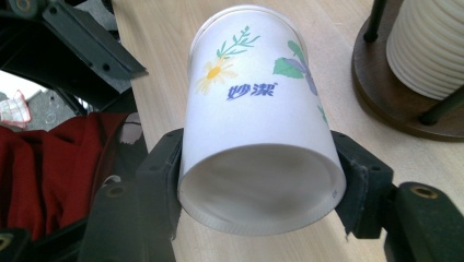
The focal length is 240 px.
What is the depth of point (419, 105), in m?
0.139
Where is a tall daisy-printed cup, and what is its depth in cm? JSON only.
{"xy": [262, 180], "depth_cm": 6.5}
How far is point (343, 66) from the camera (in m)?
0.173
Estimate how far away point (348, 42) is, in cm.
17.6
